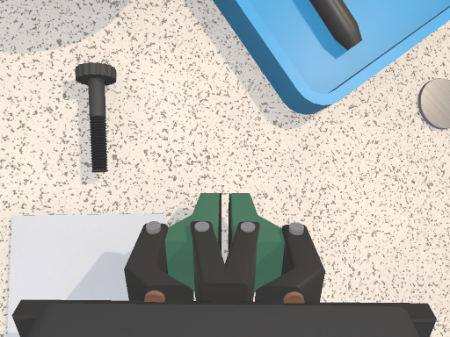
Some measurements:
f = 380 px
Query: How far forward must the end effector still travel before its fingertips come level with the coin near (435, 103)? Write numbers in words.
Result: two inches
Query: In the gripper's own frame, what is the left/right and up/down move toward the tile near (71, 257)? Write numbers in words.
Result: left two inches; down zero inches
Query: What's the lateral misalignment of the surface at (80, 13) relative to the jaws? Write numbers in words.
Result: left two inches
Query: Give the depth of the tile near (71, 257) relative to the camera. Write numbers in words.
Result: five inches
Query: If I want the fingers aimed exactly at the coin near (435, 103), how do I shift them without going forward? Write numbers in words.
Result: right four inches; up one inch
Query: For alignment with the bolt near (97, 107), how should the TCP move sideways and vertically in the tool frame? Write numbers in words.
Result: left two inches; up two inches
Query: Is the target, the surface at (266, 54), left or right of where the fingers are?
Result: right
